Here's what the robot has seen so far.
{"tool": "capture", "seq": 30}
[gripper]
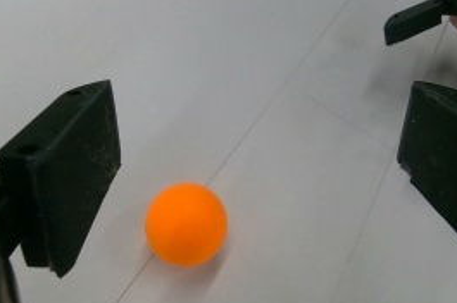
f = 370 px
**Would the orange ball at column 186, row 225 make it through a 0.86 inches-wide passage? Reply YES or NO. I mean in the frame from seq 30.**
NO

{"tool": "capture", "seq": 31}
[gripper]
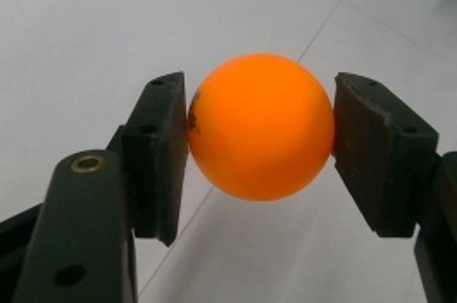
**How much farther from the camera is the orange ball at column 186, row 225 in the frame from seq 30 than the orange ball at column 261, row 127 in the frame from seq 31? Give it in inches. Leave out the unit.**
2.6

